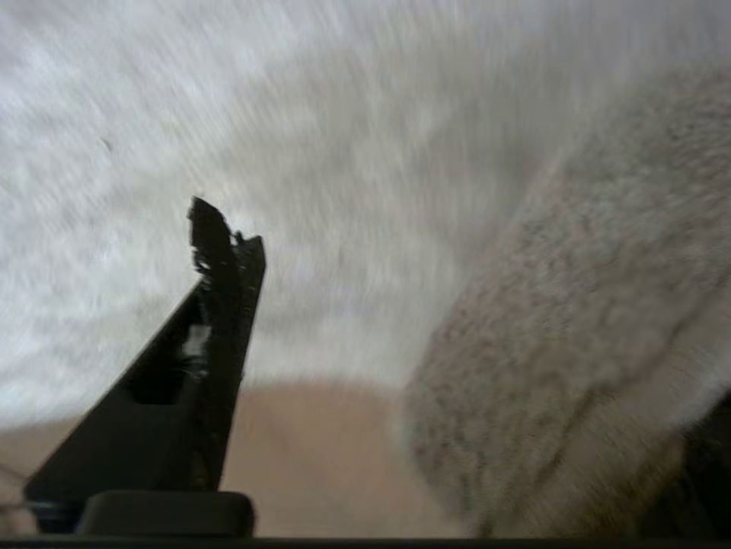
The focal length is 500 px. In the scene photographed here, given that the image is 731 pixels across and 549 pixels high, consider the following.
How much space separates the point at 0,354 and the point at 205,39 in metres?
0.389

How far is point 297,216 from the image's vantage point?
33.8cm

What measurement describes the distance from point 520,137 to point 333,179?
0.116 metres

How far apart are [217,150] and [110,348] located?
24.7 cm

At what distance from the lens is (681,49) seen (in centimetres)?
24.7

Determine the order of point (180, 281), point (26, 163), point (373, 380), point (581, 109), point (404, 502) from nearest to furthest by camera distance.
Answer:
1. point (581, 109)
2. point (26, 163)
3. point (180, 281)
4. point (373, 380)
5. point (404, 502)

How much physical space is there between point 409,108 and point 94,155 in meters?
0.205

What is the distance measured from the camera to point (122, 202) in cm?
34.6

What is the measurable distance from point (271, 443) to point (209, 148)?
1.173 ft

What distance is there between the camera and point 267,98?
28.7 centimetres

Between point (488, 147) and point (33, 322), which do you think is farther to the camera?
point (33, 322)

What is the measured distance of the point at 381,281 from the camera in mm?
369

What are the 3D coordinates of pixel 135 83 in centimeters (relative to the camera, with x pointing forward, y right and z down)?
(28.9, -13.3, -11.0)

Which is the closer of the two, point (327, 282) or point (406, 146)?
point (406, 146)

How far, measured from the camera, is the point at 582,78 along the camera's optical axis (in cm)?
26.2

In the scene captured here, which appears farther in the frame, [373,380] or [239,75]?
[373,380]

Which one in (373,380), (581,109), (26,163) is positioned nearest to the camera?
(581,109)

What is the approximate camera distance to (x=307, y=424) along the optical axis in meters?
0.518

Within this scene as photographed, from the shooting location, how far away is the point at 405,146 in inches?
11.71

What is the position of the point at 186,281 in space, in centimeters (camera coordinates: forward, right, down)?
(38.9, -14.0, 0.6)

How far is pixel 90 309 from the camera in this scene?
423 mm

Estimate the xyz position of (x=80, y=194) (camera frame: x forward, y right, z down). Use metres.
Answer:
(0.345, -0.196, -0.055)

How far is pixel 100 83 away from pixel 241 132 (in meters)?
0.084
